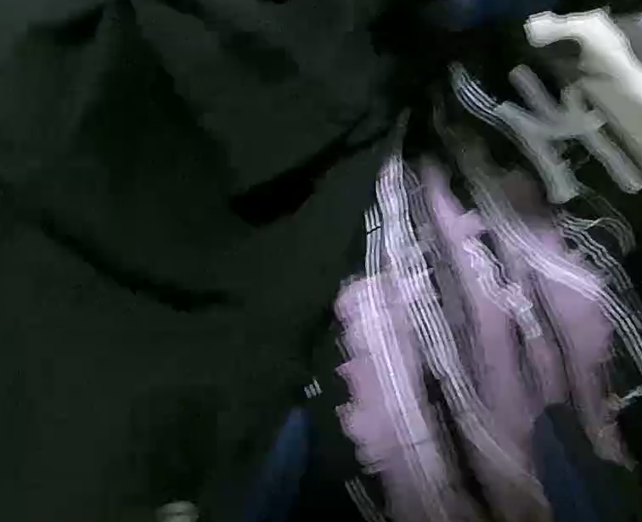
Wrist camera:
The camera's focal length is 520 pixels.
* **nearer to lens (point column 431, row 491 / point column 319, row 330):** Point column 431, row 491.
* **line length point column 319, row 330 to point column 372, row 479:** 0.046 m.
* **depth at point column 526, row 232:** 0.179 m.
